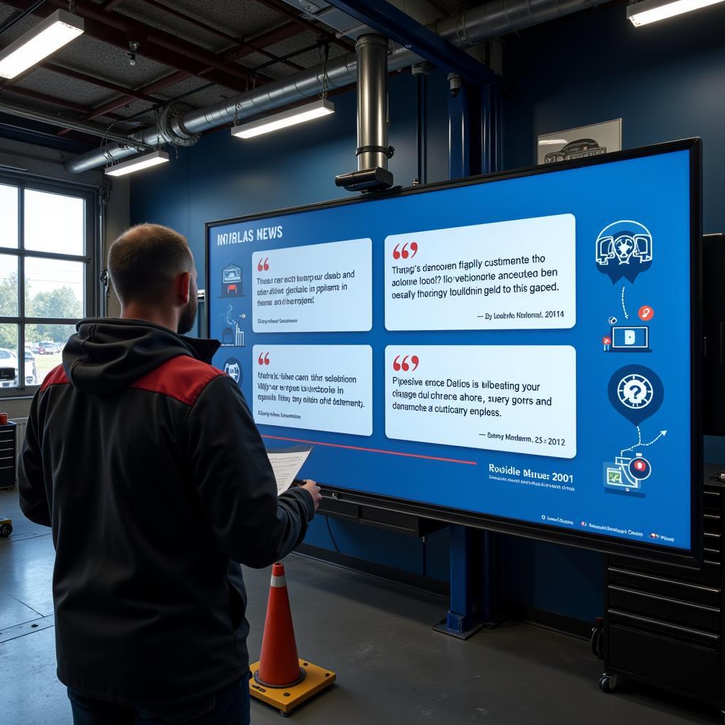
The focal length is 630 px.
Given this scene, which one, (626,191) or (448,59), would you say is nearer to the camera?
(626,191)

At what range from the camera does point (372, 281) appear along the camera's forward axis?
2909mm

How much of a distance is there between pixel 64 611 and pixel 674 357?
1.91 metres

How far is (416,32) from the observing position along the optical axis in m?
2.89

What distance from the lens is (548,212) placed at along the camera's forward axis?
2400 mm

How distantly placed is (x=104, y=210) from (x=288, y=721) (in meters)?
5.56

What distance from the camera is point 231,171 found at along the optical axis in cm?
516

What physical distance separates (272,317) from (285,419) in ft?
1.77

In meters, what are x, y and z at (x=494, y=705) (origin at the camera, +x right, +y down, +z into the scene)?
(0.54, 1.41, 2.56)

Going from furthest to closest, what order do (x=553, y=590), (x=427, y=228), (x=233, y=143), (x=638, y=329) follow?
(x=233, y=143)
(x=553, y=590)
(x=427, y=228)
(x=638, y=329)

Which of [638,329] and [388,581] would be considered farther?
[388,581]

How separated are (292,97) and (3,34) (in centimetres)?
193

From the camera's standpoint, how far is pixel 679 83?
2942 mm

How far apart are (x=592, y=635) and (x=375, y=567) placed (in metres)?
1.44

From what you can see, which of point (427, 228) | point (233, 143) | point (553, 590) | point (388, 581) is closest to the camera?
point (427, 228)

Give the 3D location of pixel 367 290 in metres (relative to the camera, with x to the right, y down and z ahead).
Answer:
(0.02, -0.34, 2.93)

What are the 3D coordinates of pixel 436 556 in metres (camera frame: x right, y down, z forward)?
(0.44, 1.16, 3.75)

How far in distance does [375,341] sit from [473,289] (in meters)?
0.54

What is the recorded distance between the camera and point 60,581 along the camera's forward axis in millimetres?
1229

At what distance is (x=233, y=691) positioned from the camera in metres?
1.24

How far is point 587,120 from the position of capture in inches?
127

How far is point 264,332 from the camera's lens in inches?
132
